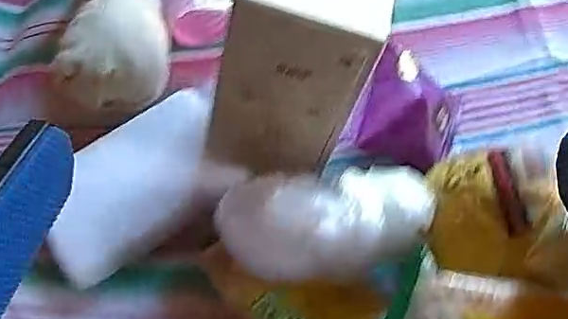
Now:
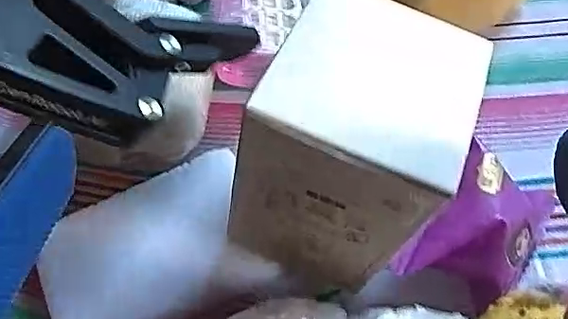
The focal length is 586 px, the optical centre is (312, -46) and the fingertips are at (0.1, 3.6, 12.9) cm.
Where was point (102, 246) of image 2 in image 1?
[96, 184]
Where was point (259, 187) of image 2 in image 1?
[237, 81]
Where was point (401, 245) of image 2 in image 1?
[351, 113]
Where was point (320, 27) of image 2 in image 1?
out of view
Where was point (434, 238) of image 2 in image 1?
[374, 112]
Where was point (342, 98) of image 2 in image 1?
out of view
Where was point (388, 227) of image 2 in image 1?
[341, 92]
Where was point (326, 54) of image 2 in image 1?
out of view
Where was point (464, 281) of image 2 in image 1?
[403, 153]
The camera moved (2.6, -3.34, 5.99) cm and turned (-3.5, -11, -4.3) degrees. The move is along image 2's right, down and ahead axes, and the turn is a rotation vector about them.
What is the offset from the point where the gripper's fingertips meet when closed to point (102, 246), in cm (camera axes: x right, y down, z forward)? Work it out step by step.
In image 1: (96, 184)
Lens distortion: too large to triangulate
Depth ≈ 19.9 cm
Right of the camera ≈ -8.3 cm
Down from the camera ≈ 11.5 cm
From the fingertips = (right, down, depth) - fingertips = (-8.3, 11.5, 19.9) - (0.1, 3.6, 12.9) = (-8.4, 7.9, 7.0) cm
Between the fingers? no
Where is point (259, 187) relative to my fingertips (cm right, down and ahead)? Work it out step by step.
In image 1: (237, 81)
Lens distortion: too large to triangulate
Depth ≈ 14.9 cm
Right of the camera ≈ -1.4 cm
Down from the camera ≈ 6.3 cm
From the fingertips = (right, down, depth) - fingertips = (-1.4, 6.3, 14.9) - (0.1, 3.6, 12.9) = (-1.5, 2.7, 2.0) cm
Between the fingers? no
